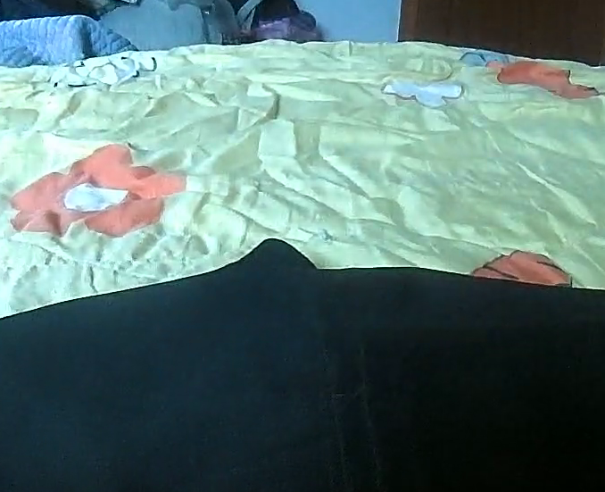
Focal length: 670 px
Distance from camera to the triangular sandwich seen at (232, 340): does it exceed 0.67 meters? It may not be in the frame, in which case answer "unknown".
unknown

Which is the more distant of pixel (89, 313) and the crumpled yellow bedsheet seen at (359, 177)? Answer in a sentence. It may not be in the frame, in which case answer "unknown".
I'd go with the crumpled yellow bedsheet seen at (359, 177).

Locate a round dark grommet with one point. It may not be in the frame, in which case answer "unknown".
unknown

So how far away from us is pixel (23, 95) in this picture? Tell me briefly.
Around 0.530 meters.

